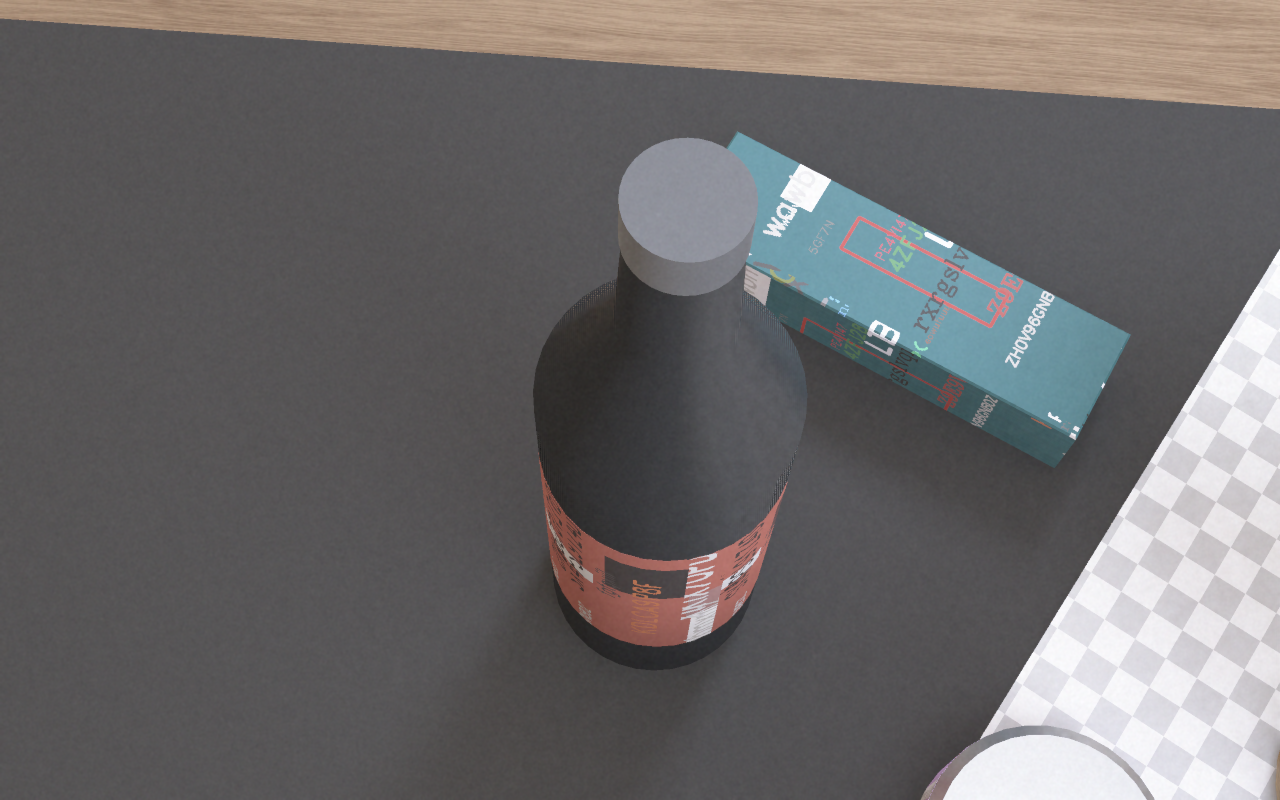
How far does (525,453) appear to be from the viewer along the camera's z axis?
66.5cm

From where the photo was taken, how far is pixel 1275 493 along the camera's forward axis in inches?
26.13

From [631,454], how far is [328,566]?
238 millimetres

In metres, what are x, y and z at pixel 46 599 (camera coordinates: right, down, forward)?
(-0.221, 0.074, 0.641)

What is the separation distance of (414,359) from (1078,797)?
297 mm

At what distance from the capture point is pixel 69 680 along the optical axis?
63.1 cm

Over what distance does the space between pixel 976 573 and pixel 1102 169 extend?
0.607ft

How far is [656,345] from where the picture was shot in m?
0.407

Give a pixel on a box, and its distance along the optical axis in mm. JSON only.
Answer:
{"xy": [923, 309], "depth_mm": 652}

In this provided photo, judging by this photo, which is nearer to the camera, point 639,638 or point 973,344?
point 639,638

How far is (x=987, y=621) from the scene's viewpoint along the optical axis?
64.4 centimetres

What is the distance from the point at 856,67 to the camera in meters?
1.652

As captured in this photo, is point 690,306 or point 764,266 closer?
point 690,306

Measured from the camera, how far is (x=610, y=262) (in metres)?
0.695

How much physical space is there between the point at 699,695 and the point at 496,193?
0.728 ft

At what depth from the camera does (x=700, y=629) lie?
587mm

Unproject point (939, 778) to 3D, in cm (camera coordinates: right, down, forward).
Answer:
(10.3, 13.0, 59.2)

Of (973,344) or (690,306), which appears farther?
(973,344)
